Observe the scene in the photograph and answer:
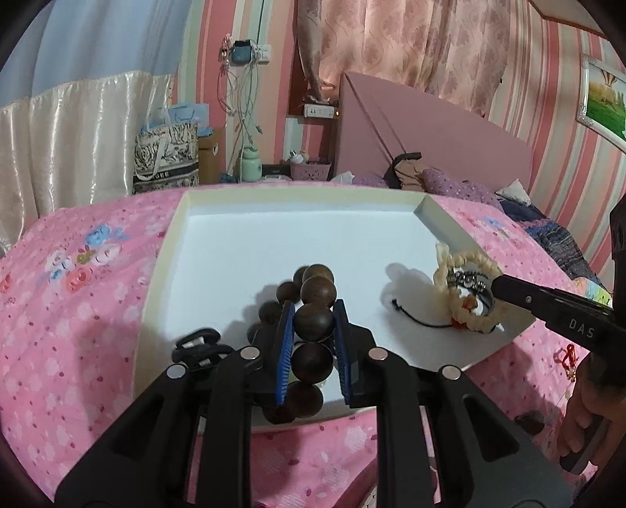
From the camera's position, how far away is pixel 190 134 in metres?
0.650

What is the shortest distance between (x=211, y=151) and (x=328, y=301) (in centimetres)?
91.2

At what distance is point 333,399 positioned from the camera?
130 millimetres

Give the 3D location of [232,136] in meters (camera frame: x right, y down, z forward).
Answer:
(-0.382, -0.535, 1.018)

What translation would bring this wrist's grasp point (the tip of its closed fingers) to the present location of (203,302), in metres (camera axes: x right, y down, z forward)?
(-0.087, 0.007, 0.045)

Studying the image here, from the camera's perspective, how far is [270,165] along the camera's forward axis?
1.142 meters

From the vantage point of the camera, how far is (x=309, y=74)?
885 mm

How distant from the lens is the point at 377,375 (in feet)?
0.228

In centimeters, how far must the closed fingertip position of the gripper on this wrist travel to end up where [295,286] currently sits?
3.0

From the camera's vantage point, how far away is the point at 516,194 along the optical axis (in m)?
1.303

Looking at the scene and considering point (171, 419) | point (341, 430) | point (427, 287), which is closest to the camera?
point (171, 419)

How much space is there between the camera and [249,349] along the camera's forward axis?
0.256 ft

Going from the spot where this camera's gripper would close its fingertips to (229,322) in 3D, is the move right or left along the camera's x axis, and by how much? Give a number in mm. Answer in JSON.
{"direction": "left", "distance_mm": 62}

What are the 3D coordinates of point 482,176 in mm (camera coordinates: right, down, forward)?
(1196, -516, 1336)

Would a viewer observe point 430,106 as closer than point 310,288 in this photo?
No

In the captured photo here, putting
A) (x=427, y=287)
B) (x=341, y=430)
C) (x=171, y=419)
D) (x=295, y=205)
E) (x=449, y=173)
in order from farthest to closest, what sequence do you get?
(x=449, y=173) → (x=295, y=205) → (x=427, y=287) → (x=341, y=430) → (x=171, y=419)

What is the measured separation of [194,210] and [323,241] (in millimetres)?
154

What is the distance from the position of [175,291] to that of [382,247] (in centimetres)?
21.5

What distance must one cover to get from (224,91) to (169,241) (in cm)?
103.0

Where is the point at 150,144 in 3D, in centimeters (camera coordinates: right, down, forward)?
(-49.0, -31.5, 55.7)

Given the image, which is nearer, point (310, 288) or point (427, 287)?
point (310, 288)

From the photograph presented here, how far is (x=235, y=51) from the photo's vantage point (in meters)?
0.744

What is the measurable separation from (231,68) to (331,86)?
0.483 meters

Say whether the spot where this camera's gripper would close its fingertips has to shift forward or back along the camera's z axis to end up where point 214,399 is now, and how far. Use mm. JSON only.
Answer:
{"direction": "back", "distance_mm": 77}

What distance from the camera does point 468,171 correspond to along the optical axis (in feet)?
4.208

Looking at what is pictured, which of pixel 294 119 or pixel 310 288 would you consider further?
pixel 294 119

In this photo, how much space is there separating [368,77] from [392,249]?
41.72 inches
